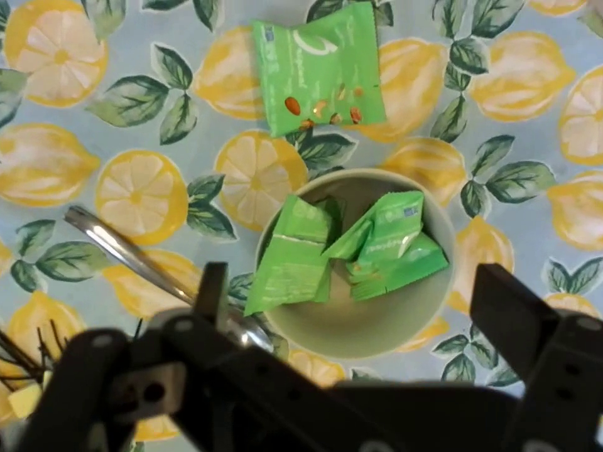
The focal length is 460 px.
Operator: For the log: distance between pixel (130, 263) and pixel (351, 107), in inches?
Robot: ~8.4 inches
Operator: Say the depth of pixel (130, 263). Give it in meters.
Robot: ~0.367 meters
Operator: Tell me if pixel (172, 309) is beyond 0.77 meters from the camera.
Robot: no
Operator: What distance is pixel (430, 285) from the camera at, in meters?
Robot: ~0.357 meters
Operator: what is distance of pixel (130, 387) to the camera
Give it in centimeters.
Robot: ~10.7 centimeters
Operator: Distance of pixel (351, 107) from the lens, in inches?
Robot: ~13.8 inches
